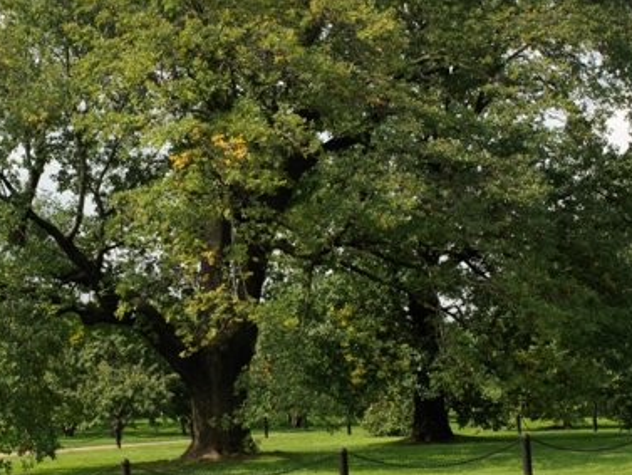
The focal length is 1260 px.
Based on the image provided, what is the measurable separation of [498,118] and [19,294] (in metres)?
11.8

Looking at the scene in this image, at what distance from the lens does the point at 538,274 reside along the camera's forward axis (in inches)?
1165

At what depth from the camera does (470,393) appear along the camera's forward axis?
41686mm

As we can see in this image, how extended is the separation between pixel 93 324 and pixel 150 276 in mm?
2601

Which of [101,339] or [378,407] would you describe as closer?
[101,339]

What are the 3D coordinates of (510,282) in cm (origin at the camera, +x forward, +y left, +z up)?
(2920, -426, -101)

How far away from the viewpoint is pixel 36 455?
30.6 m

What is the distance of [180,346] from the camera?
33.3m

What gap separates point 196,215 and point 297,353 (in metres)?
5.51

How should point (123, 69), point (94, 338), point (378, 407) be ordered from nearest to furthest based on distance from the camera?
point (123, 69) < point (94, 338) < point (378, 407)

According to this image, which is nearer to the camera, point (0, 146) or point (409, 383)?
point (0, 146)

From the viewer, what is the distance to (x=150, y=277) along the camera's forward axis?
31.2 m

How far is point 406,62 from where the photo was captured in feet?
101

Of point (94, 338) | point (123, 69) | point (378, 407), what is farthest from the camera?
point (378, 407)

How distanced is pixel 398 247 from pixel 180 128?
7146 millimetres

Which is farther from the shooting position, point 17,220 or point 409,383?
point 409,383

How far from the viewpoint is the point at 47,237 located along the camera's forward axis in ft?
104

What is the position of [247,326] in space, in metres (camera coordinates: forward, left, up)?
(33.24, 1.81, -2.33)

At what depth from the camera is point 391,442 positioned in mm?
42519

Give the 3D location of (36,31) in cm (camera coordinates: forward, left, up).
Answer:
(3141, 707, 525)

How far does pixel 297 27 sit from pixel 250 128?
13.1 feet

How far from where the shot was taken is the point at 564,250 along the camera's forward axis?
109 ft

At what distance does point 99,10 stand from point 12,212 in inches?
236
